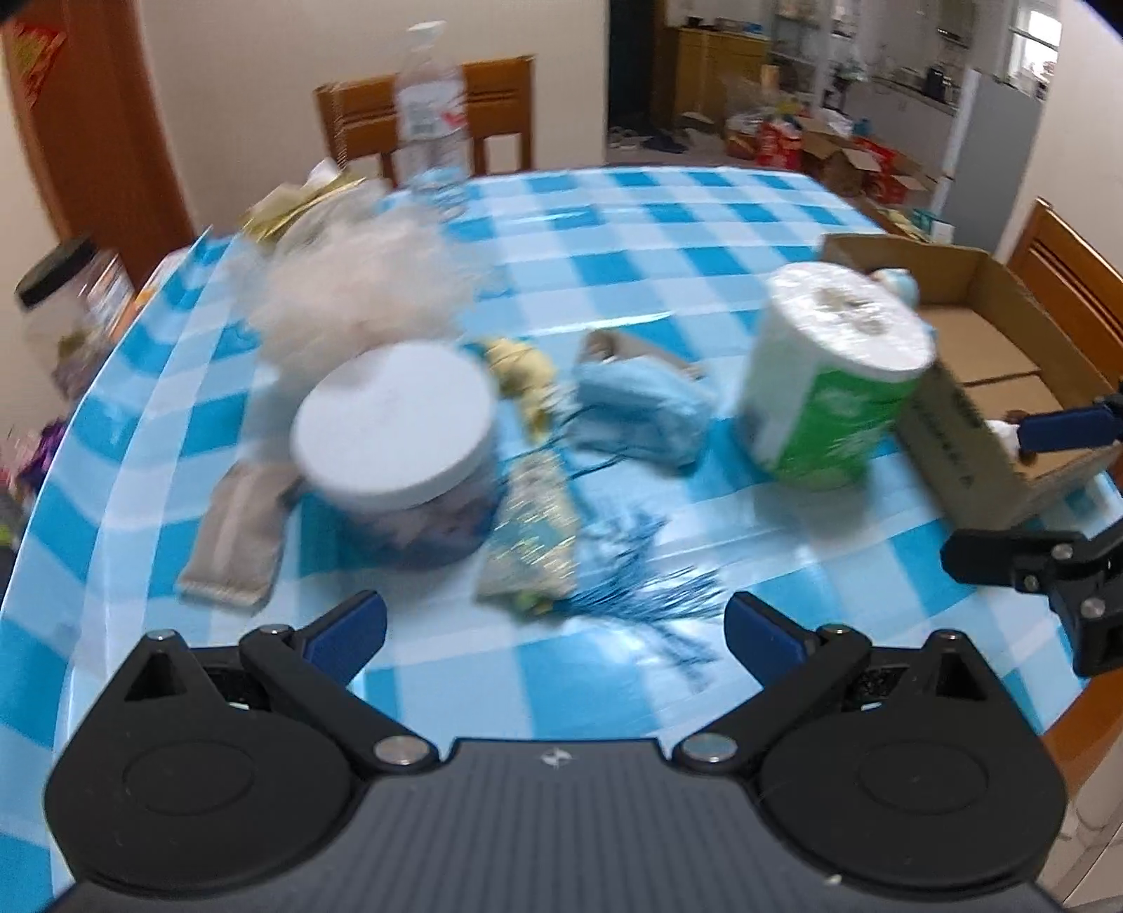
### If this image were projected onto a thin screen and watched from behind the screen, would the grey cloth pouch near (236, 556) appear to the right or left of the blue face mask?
Right

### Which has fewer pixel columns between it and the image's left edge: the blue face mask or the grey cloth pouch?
The grey cloth pouch

